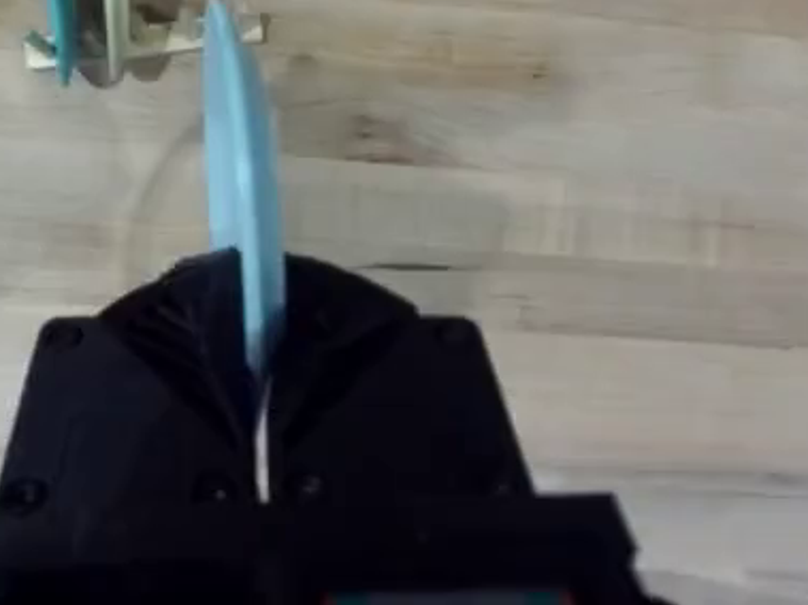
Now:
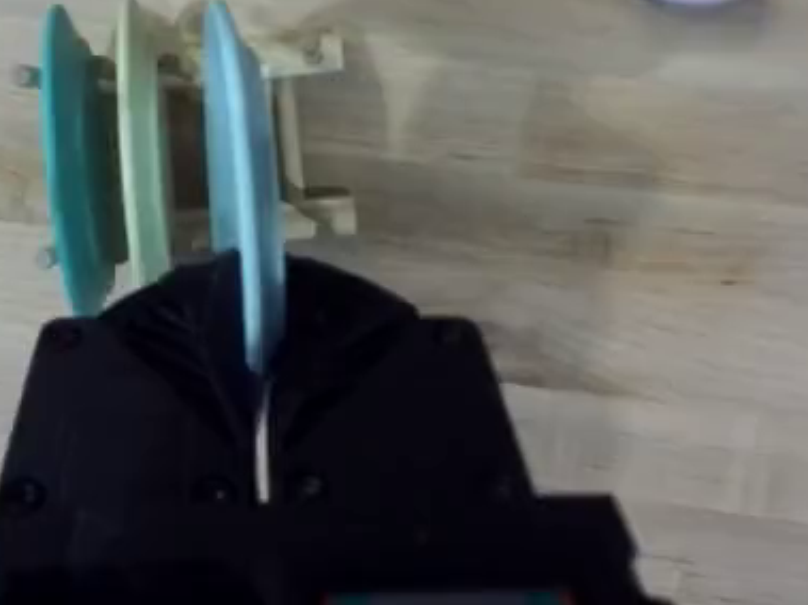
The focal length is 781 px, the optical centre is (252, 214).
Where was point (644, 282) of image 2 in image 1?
[478, 78]
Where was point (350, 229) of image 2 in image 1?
[255, 38]
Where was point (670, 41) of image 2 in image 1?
out of view
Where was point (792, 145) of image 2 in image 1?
out of view
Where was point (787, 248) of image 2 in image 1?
[575, 48]
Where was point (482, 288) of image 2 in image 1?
[360, 88]
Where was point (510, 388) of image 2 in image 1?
[385, 166]
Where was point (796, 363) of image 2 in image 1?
[588, 135]
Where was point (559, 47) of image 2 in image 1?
out of view
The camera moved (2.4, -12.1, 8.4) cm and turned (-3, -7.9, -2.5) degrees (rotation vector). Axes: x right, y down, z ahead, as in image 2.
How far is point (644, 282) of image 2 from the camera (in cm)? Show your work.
Match in image 1: (478, 78)
Lens distortion: small
Corrected for the turn = (478, 78) rotated by (3, 7.9, 2.5) degrees = (611, 40)
Parallax in y = 40 - 282 = -242 px
Pixels from centre = 40 - 214 = -174 px
Depth = (focal length * move down - pixels from centre * move ahead) / parallax = (781 * (-12.1) - (-174) * 8.4) / (-242) = (-9450.1 - (-1461.6)) / (-242) = -7988.5 / (-242) = 33.0 cm
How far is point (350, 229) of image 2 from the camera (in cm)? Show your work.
Match in image 1: (255, 38)
Lens distortion: small
Corrected for the turn = (255, 38) rotated by (3, 7.9, 2.5) degrees = (373, -5)
Parallax in y = -5 - 229 = -234 px
Pixels from centre = -5 - 214 = -219 px
Depth = (focal length * move down - pixels from centre * move ahead) / parallax = (781 * (-12.1) - (-219) * 8.4) / (-234) = (-9450.1 - (-1839.6)) / (-234) = -7610.5 / (-234) = 32.5 cm
